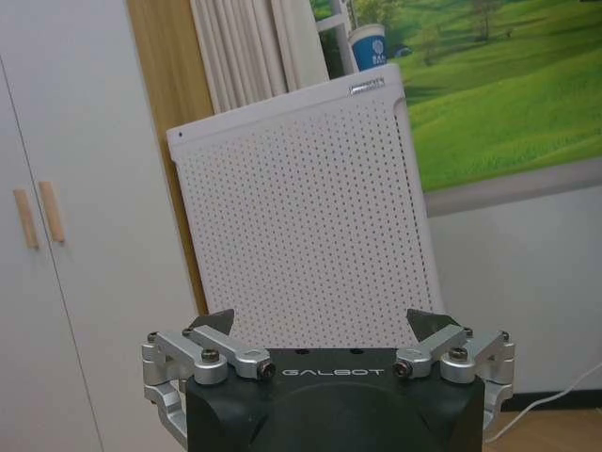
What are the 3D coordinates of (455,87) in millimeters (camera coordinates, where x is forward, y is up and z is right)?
(1146, 448, 478)

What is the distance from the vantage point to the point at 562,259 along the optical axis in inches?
44.60

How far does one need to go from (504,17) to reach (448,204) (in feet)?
1.878

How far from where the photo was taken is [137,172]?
2.960ft

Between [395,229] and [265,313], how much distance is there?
356 mm

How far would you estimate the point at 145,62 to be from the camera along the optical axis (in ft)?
2.915

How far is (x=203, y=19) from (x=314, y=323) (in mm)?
1009

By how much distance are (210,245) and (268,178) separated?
21.7 centimetres

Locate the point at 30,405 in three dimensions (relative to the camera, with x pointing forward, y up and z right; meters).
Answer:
(1.082, -0.509, -0.793)

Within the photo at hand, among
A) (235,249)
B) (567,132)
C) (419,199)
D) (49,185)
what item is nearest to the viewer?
(419,199)

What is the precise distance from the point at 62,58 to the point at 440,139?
107.6 centimetres

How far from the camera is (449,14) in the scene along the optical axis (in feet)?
3.692

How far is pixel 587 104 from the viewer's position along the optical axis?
1.063 meters

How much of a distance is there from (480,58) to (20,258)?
1.456 meters

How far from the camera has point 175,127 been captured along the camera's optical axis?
929 mm

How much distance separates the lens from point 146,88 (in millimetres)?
879

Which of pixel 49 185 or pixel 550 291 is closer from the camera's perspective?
pixel 49 185

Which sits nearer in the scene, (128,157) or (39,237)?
(128,157)

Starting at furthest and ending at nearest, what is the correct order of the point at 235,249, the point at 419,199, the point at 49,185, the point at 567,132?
the point at 567,132 > the point at 49,185 > the point at 235,249 > the point at 419,199

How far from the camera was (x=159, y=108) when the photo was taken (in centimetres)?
91.4

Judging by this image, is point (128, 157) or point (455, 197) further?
point (455, 197)

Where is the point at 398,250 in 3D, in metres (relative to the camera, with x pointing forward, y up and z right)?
(0.775, -0.040, 0.202)

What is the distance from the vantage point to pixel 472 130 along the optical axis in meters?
1.150
